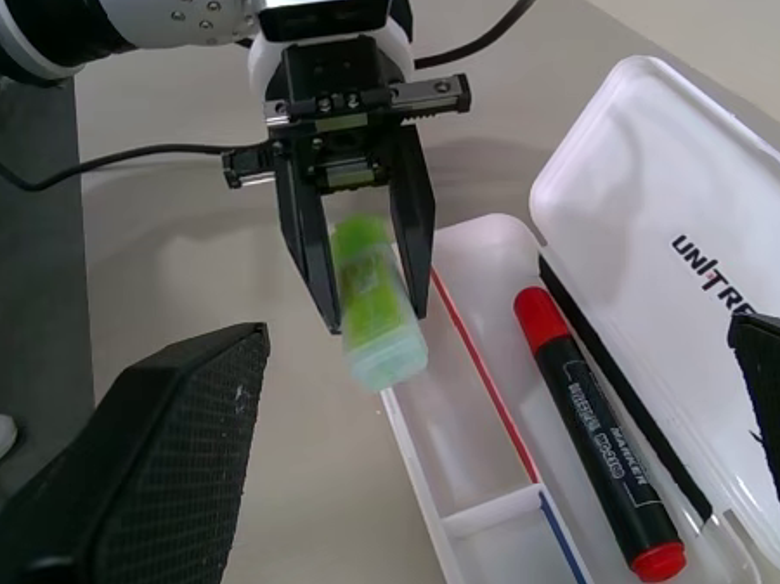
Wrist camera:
Suppose the robot picks up the lime-green highlighter at (x=383, y=342), then the red marker at (x=635, y=510). Which way does its hand move between the picks, right or left?
right

Moving a pointer leftward across the image, is the red marker at (x=635, y=510) reached after the lime-green highlighter at (x=383, y=342)?
no

Counting pixel rows from the top of the image, which of the lime-green highlighter at (x=383, y=342) or the red marker at (x=635, y=510) has the lower row index?
the lime-green highlighter

